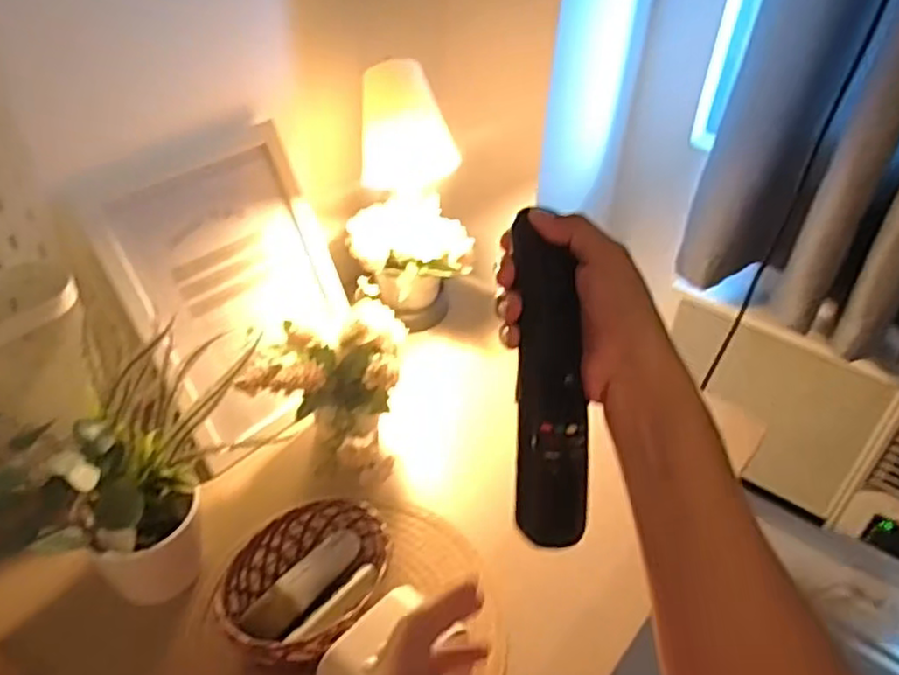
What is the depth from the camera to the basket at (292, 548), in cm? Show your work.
Opposite edges: (370, 505), (236, 646)
Physical size across the view ≈ 17.6 cm
Size in the image = sqrt((370 - 236)^2 + (646 - 505)^2) = 195 px
Focal length ≈ 690 px
Depth = focal length * physical size / size in the image = 690 * 17.6 / 195 = 62.3 cm
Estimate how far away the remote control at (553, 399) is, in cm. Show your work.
Opposite edges: (527, 208), (534, 544)
Physical size across the view ≈ 18.2 cm
Size in the image = sqrt((534 - 527)^2 + (544 - 208)^2) = 336 px
Depth = focal length * physical size / size in the image = 690 * 18.2 / 336 = 37.4 cm
